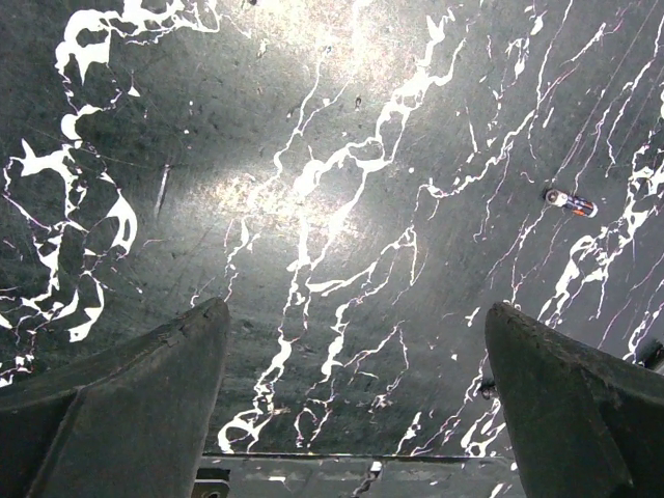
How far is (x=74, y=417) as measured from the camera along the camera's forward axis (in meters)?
0.075

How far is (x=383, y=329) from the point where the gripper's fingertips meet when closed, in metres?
0.145

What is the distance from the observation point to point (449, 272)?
28.6cm

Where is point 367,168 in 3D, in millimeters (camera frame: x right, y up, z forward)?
(19, 42, 237)

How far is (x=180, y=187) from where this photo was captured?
0.211 m

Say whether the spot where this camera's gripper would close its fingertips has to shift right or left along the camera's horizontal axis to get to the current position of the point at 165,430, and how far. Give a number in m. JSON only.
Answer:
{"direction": "left", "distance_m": 0.047}

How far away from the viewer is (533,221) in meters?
0.291

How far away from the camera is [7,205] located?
0.634 ft

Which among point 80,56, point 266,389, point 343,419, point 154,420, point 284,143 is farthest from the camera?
point 343,419

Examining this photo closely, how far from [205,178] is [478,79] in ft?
0.493

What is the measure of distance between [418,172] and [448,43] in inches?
2.64

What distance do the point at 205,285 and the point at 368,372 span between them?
0.128 meters

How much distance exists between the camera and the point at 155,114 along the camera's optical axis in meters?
0.195

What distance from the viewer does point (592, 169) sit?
0.947 ft

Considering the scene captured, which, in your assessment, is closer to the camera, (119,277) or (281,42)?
(281,42)

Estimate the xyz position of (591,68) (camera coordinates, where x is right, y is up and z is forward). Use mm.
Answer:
(154, 107, 255)

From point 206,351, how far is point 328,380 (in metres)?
0.169

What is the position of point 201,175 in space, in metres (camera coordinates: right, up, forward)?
(-0.060, 0.034, 0.212)

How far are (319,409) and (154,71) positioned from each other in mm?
222

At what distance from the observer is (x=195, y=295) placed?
237 millimetres

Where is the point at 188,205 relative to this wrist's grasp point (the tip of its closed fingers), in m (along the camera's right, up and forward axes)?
(-0.075, 0.039, 0.067)

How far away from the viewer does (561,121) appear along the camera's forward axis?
0.866 feet

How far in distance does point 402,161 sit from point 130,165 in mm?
132

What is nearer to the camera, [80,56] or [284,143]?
[80,56]

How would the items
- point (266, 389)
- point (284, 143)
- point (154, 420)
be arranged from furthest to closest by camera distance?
point (266, 389) → point (284, 143) → point (154, 420)

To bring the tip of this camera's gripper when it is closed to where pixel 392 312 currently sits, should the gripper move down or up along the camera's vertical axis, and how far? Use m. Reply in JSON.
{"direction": "down", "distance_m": 0.022}
